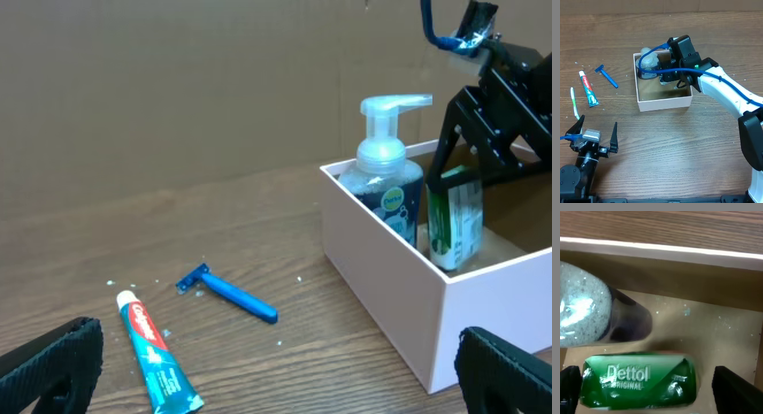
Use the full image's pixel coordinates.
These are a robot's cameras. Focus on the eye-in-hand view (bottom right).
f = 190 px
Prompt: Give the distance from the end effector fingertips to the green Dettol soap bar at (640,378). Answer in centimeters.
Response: 0.8 cm.

